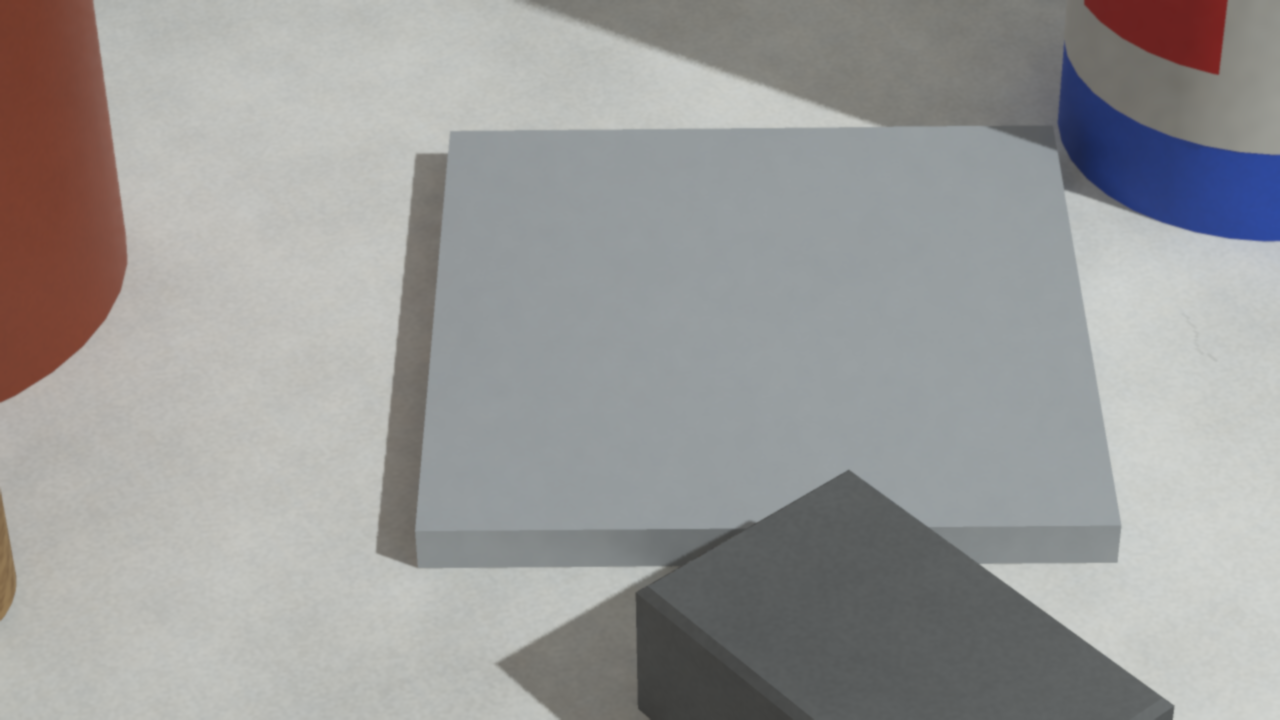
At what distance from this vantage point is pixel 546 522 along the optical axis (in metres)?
0.40

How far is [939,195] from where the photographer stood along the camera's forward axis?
45.3 centimetres

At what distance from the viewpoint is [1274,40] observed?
0.43 meters

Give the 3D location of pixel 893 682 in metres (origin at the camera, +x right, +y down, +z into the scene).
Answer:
(0.028, 0.036, 0.356)

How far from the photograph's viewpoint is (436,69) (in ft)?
1.61

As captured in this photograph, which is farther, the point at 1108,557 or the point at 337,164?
the point at 337,164

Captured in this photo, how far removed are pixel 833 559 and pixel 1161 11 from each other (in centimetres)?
10.8

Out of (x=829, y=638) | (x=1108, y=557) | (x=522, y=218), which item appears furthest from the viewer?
(x=522, y=218)

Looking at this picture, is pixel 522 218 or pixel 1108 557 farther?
pixel 522 218

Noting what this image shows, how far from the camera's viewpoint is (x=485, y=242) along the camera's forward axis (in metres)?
0.45

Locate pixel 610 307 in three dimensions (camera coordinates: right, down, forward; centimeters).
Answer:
(-0.4, -0.7, 43.4)

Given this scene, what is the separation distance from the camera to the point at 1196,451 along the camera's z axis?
0.42 meters

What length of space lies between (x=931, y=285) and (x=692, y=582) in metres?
0.08

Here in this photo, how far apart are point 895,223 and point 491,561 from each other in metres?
0.08

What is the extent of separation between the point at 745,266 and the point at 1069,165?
0.06 meters

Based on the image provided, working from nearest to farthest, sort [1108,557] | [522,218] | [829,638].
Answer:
[829,638] → [1108,557] → [522,218]

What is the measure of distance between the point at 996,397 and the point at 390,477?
7.9cm

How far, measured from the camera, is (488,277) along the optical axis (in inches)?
17.31

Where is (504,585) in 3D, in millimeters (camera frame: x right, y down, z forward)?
(-17, 28, 400)

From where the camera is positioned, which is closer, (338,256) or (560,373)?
(560,373)

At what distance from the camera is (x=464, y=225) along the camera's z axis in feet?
1.47

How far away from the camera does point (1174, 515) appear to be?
409 mm

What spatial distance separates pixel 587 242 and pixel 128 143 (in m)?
0.08
